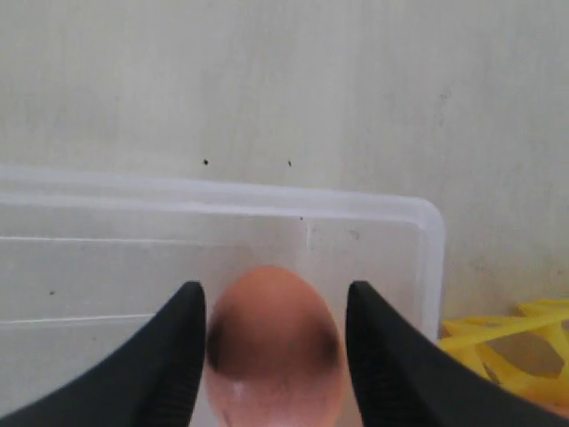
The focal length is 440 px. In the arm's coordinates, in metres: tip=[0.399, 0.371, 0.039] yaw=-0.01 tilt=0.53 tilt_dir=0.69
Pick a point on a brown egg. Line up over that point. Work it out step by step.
Brown egg: pixel (276, 353)
Spot straight below the gripper: (281, 311)
Offset right in the image ~ -0.006 m
Offset up in the image ~ -0.007 m
Image right, in the arm's axes = (cos(yaw), sin(yaw)) = (cos(-0.01), sin(-0.01)) = (1.000, -0.010)
Image up, in the arm's axes = (-sin(yaw), cos(yaw)) = (0.010, 1.000)
Move = offset right * image right + offset up * image up = -0.006 * (1.000, -0.010) + (-0.007) * (0.010, 1.000) = (-0.006, -0.007) m
Target = tip + move = (0.399, 0.371) + (-0.006, -0.007) = (0.393, 0.364) m
Distance to move = sqrt((-0.006)**2 + (-0.007)**2) = 0.009 m
Already lined up (within 0.02 m)? 0.009 < 0.02, so yes
